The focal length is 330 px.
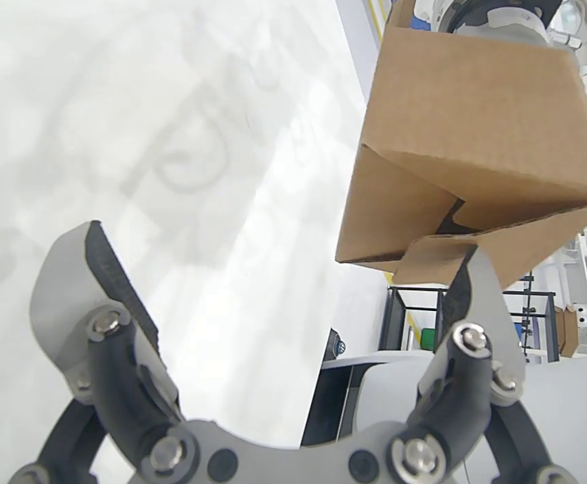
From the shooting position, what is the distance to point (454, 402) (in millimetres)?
69

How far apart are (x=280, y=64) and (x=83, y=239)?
1.129ft

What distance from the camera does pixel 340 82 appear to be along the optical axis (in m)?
0.53

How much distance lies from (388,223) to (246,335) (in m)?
0.22

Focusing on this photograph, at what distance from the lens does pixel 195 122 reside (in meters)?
0.26

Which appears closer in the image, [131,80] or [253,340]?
[131,80]

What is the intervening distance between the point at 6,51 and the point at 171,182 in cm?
11.4

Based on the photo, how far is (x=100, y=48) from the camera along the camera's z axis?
0.634 ft

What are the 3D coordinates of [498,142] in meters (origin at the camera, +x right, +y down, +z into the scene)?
(0.064, -0.031, 0.100)

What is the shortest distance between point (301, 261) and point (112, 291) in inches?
12.83

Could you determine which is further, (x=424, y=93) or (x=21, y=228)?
(x=21, y=228)

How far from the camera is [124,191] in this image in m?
0.21

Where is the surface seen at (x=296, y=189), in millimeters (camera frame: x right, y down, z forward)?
(3, -64, 400)

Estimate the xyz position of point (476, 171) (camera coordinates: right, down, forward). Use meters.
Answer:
(0.055, -0.021, 0.097)

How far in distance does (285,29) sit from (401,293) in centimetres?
267.3

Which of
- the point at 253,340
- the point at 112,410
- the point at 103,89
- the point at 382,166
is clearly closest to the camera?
the point at 112,410

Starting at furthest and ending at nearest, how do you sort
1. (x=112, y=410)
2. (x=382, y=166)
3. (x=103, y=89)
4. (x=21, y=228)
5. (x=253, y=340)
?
(x=253, y=340), (x=103, y=89), (x=21, y=228), (x=382, y=166), (x=112, y=410)

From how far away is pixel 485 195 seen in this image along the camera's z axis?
0.10 metres

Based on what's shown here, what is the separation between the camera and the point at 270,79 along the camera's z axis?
0.35 metres

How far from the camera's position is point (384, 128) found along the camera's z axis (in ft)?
0.34

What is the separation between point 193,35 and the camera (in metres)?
0.26

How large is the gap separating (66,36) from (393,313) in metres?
2.62

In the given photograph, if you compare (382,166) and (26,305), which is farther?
(26,305)
